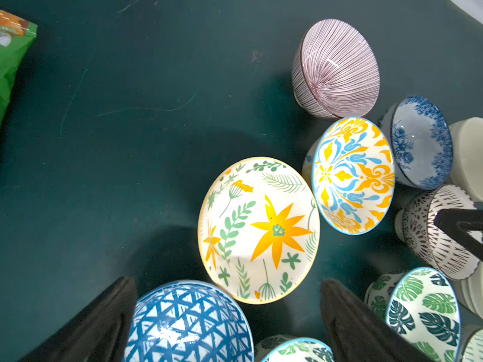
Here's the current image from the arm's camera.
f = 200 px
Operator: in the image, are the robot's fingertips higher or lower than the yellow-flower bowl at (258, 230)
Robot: lower
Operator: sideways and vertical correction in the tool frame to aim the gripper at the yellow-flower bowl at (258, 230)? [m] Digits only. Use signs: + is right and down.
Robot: (0.034, 0.067)
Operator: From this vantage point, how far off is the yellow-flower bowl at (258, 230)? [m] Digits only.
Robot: 0.230
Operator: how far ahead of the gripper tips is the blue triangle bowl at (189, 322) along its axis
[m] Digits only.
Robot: 0.052
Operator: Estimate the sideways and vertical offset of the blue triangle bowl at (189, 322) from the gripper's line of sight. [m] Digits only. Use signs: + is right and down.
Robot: (-0.038, 0.117)
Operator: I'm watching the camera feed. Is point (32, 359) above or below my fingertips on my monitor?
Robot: below
